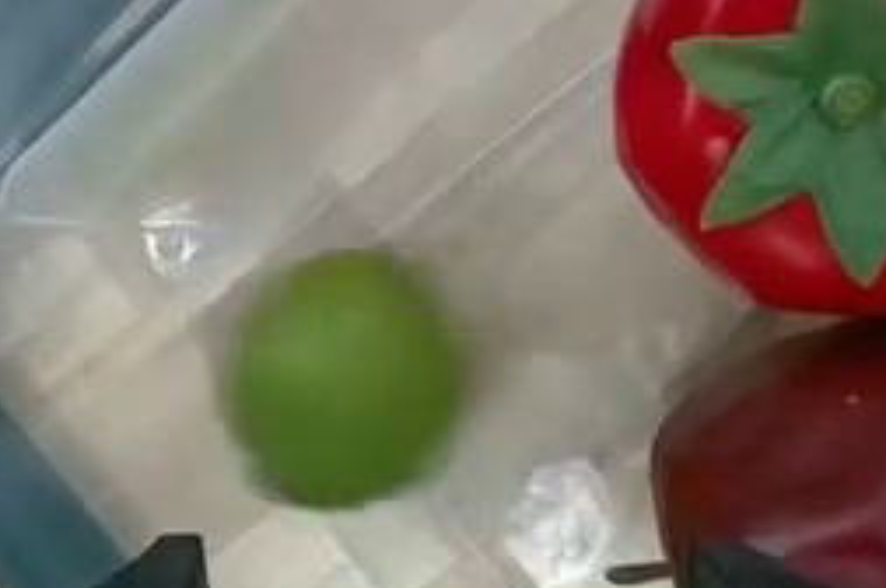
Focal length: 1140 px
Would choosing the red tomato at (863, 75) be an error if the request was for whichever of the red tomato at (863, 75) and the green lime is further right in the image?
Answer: no
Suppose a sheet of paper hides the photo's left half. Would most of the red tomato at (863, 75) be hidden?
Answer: no
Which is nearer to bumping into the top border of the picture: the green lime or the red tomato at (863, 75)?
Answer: the red tomato
